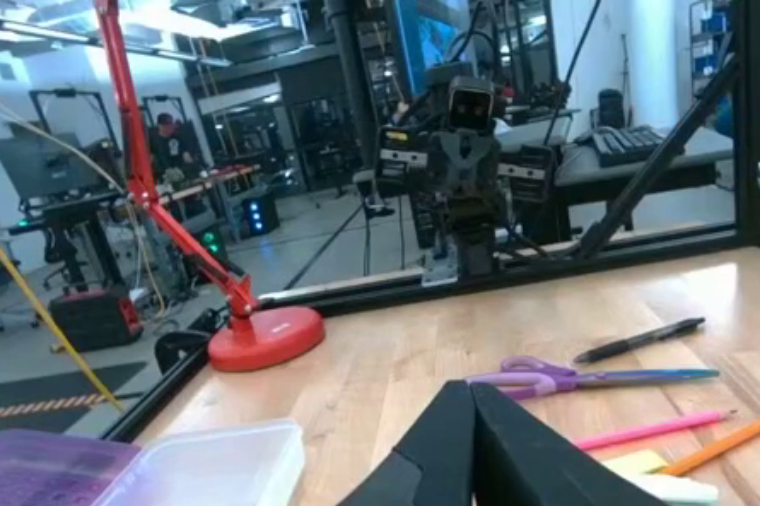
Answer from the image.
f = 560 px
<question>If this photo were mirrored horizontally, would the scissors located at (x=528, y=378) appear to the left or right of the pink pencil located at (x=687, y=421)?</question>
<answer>right</answer>
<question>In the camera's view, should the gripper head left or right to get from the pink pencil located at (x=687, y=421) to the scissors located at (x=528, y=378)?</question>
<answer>left</answer>
